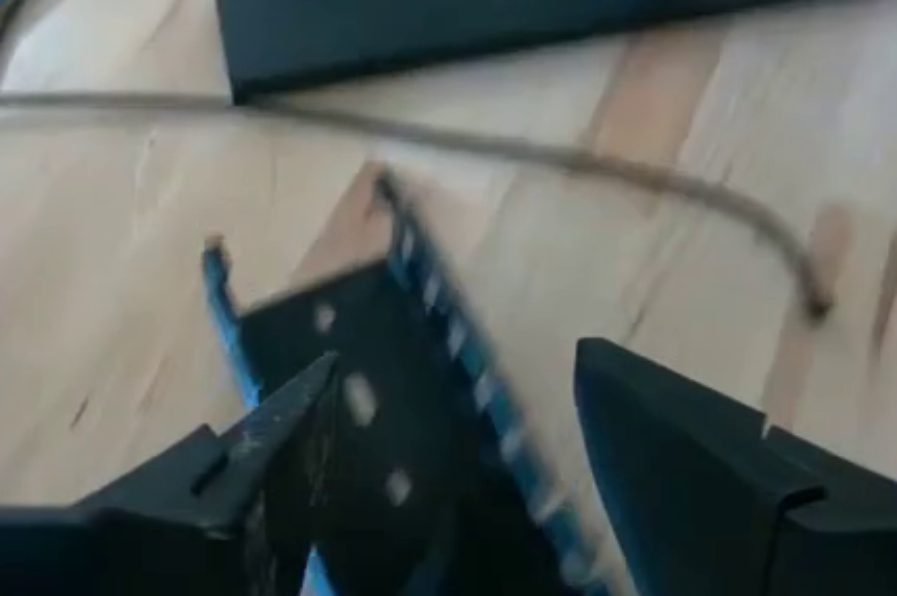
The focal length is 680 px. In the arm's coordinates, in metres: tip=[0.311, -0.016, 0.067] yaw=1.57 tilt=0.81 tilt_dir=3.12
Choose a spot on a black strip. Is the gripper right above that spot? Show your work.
Black strip: pixel (389, 11)
Where the gripper would land: (429, 454)
Gap right in the picture ≈ -0.011 m
Gap up in the picture ≈ 0.147 m
Picture right, in the arm's axes = (cos(yaw), sin(yaw)) = (cos(1.57), sin(1.57)) = (0.001, 1.000)
Picture up, in the arm's axes = (-sin(yaw), cos(yaw)) = (-1.000, 0.001)
Move = gap right × picture right + gap up × picture up = -0.011 × (0.001, 1.000) + 0.147 × (-1.000, 0.001) = (-0.147, -0.011) m
New position = tip + move = (0.311, -0.016) + (-0.147, -0.011) = (0.164, -0.027) m
Distance to move = √((-0.147)² + (-0.011)²) = 0.147 m
Lined up (within 0.02 m)? 0.147 ≥ 0.02, so no
